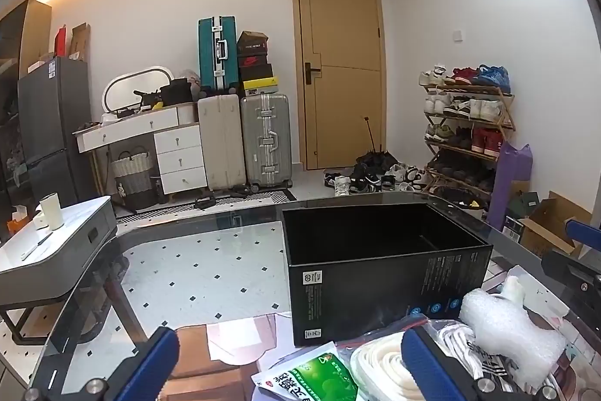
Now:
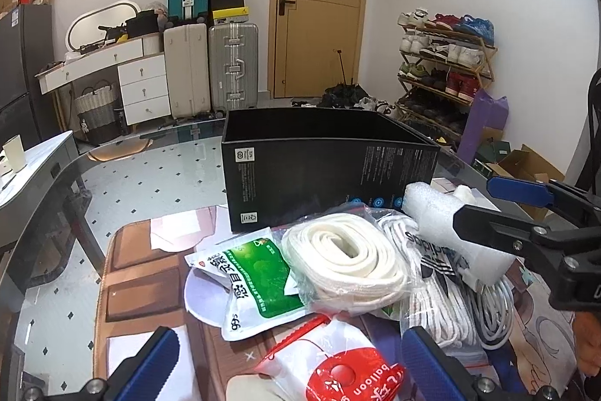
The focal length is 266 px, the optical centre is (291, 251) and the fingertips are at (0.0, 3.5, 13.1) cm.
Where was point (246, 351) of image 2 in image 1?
out of view
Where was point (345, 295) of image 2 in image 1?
out of view
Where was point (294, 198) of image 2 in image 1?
[357, 314]
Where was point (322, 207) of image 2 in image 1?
[384, 322]
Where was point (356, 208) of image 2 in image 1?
[418, 321]
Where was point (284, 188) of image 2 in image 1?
[348, 305]
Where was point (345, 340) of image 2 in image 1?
out of view
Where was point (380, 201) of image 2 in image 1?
[437, 306]
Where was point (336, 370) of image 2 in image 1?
out of view
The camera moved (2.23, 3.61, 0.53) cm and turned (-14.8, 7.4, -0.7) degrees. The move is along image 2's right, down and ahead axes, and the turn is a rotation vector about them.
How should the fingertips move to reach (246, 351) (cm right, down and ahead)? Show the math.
Match in image 1: out of view, so can't triangulate
Estimated depth ≈ 14.1 cm
Right of the camera ≈ -2.5 cm
Down from the camera ≈ 5.7 cm
From the fingertips = (right, down, depth) − fingertips = (-2.5, 5.7, 14.1) − (0.0, 3.5, 13.1) = (-2.5, 2.2, 1.0) cm
Between the fingers? no
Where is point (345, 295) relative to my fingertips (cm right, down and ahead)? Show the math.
Match in image 1: out of view, so can't triangulate
Estimated depth ≈ 12.3 cm
Right of the camera = (x − centre x) × depth ÷ focal length = (345 − 291) × 12.3 ÷ 266 = 2.5 cm
Down from the camera = (y − centre y) × depth ÷ focal length = (295 − 251) × 12.3 ÷ 266 = 2.0 cm
From the fingertips = (right, down, depth) − fingertips = (2.5, 2.0, 12.3) − (0.0, 3.5, 13.1) = (2.5, -1.5, -0.8) cm
Between the fingers? maybe
